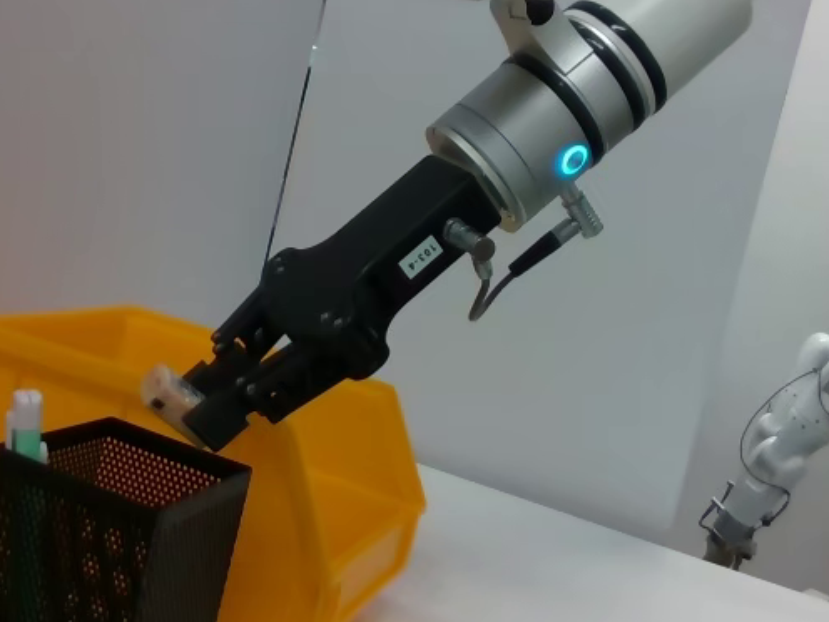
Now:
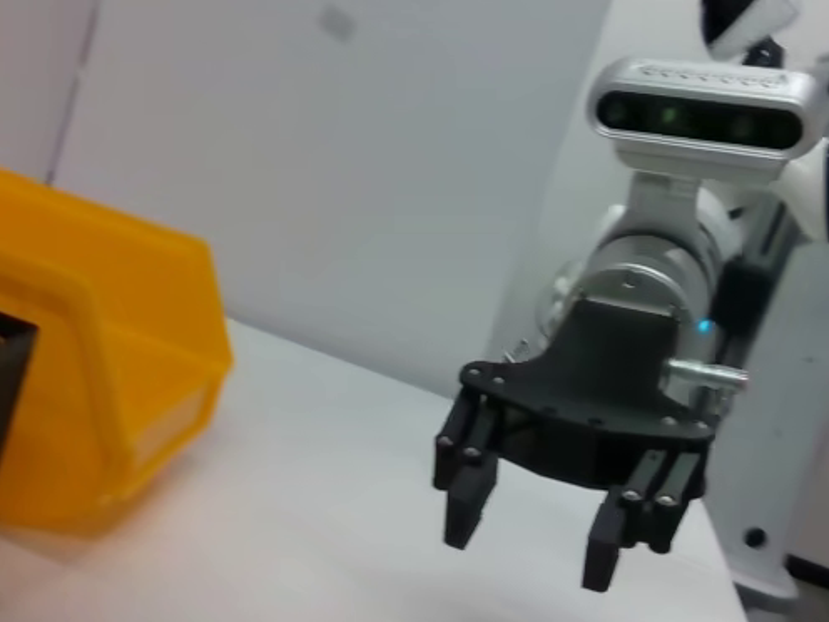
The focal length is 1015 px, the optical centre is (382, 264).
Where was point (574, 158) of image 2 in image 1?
[766, 286]
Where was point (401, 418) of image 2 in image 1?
[600, 561]
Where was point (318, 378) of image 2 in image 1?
[511, 520]
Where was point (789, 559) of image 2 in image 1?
out of view
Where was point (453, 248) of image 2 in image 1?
[640, 383]
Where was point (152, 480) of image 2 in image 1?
[356, 621]
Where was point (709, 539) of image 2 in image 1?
out of view
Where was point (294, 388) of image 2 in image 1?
[488, 531]
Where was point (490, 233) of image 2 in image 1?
[678, 366]
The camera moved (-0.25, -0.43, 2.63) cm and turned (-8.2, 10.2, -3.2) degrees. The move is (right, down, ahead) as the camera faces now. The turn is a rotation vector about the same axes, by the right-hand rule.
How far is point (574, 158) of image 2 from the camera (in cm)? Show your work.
In image 1: (766, 286)
Lens distortion: small
Corrected for the turn = (766, 286) rotated by (8.2, -10.2, 3.2) degrees = (574, 158)
Shift in x = 574 - 574 = 0 px, too small to triangulate
Depth ≈ 263.8 cm
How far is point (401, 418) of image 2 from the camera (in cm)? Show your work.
In image 1: (600, 561)
Lens distortion: small
Corrected for the turn = (600, 561) rotated by (8.2, -10.2, 3.2) degrees = (400, 410)
Shift in y = 410 - 418 = -8 px, too small to triangulate
Depth ≈ 74.4 cm
